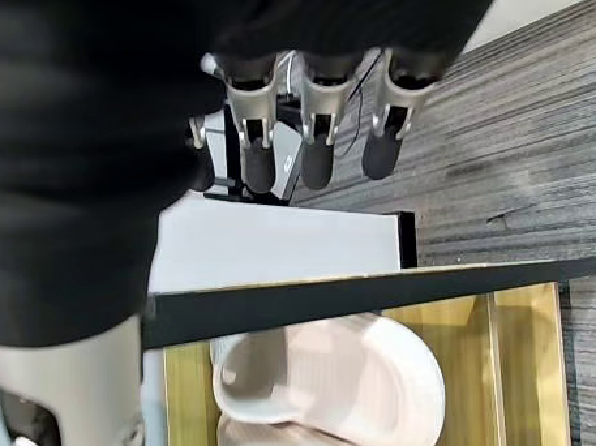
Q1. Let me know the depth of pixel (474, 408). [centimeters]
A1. Pixel (474, 408) sits about 41.6 centimeters away.

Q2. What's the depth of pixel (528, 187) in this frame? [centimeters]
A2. The camera is 63.6 centimeters from pixel (528, 187).

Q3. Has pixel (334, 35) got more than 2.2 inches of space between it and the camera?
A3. Yes.

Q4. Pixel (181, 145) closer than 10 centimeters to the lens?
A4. Yes.

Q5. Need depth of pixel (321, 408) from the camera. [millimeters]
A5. The camera is 289 millimeters from pixel (321, 408).

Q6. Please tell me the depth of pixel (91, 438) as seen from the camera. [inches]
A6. Its depth is about 2.1 inches.

